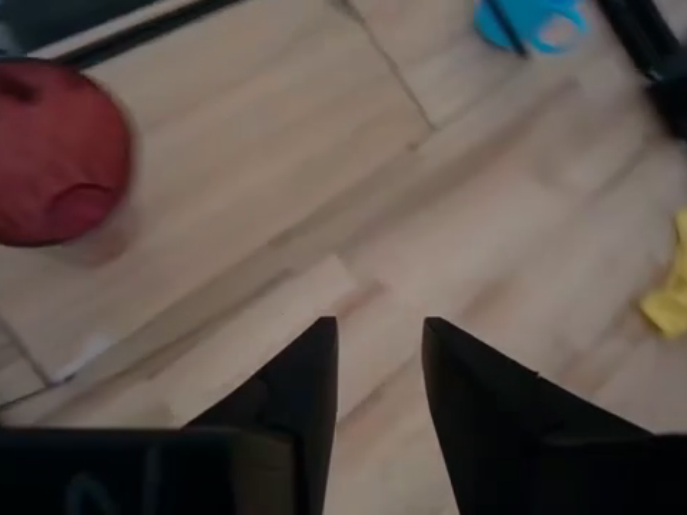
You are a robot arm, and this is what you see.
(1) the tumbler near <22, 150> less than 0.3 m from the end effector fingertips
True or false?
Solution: True
